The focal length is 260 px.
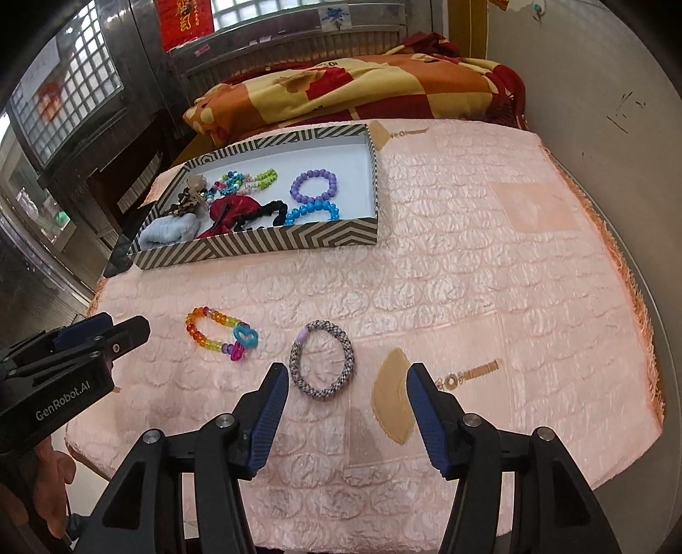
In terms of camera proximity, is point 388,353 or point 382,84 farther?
point 382,84

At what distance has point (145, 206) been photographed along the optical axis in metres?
0.365

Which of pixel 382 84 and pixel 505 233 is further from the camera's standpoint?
pixel 382 84

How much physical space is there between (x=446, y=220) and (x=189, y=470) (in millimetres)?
297

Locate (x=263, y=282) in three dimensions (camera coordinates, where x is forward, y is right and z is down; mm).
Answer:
(246, -77, -18)

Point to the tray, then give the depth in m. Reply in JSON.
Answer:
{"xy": [255, 249], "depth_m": 0.260}

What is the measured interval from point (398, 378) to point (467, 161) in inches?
12.95

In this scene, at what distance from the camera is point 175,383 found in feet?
0.667

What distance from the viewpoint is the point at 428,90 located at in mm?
312

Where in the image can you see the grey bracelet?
(322, 360)

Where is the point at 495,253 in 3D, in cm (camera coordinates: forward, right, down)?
(23.6, 15.6, -5.0)

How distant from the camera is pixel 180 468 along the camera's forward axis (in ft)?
0.200

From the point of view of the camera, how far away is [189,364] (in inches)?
8.35

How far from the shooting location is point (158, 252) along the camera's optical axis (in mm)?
254

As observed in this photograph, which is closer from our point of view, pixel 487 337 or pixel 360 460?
pixel 360 460

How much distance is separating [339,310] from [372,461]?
4.92 inches

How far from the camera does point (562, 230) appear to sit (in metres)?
0.240

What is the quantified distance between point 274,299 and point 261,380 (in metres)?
0.075

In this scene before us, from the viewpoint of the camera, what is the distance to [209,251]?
260 millimetres
